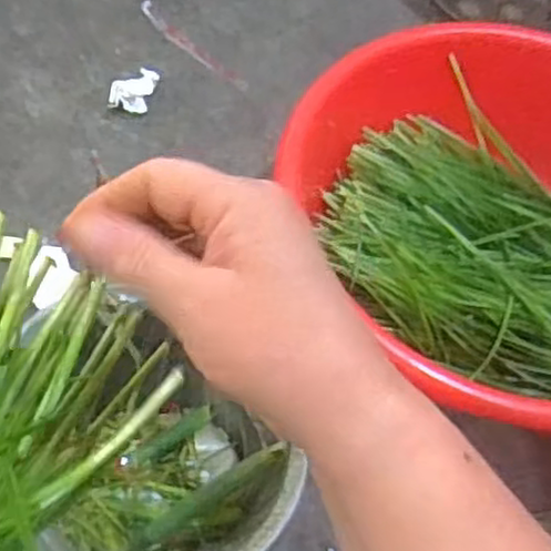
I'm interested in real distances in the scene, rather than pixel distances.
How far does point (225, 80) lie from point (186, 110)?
3.08 inches

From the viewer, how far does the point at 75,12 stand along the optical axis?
1.17m

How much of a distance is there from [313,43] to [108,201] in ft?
3.17

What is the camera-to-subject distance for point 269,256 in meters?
0.27

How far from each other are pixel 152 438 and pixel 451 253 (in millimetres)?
418

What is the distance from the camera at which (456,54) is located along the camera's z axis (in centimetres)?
104.7

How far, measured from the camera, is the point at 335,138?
0.99 meters

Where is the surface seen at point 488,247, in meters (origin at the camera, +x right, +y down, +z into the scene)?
(0.241, -0.030, 0.974)

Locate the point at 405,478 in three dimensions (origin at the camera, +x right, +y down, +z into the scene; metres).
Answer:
(0.041, 0.066, 0.262)

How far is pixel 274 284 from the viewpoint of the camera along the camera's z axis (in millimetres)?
271

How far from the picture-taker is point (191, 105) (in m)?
1.11

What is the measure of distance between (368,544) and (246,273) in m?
0.10

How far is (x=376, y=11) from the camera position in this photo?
129.3 centimetres

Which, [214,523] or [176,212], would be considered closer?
[176,212]

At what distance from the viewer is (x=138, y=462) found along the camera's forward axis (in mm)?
740

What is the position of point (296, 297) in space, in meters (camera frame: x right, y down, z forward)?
(0.006, 0.008, 0.271)

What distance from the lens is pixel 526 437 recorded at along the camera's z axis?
94.4cm

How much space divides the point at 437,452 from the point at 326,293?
0.06 metres

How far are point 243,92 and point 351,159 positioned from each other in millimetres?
216
